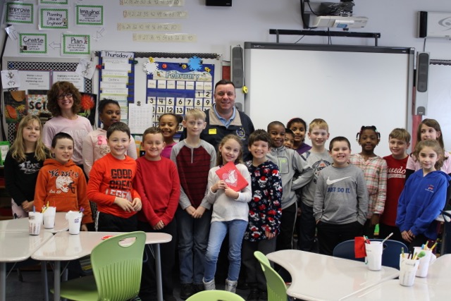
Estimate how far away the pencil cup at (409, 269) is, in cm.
227.3
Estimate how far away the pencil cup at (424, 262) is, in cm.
239.6
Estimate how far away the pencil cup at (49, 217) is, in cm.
315.8
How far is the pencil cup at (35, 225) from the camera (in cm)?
299.0
